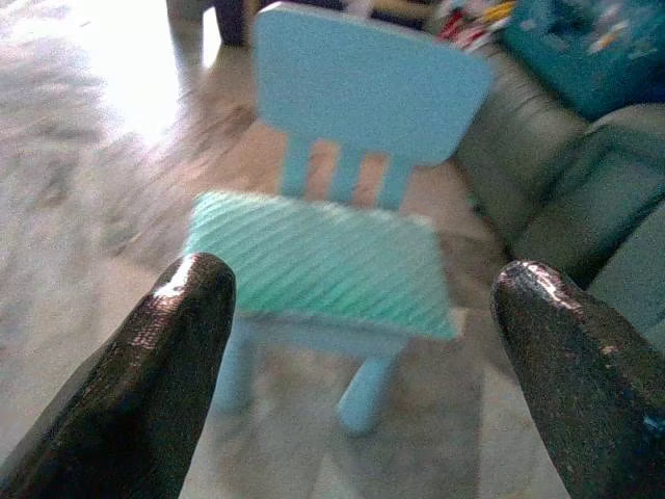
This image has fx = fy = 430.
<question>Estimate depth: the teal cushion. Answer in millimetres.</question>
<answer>651 mm.</answer>
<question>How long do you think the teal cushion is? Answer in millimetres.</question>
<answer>407 mm.</answer>
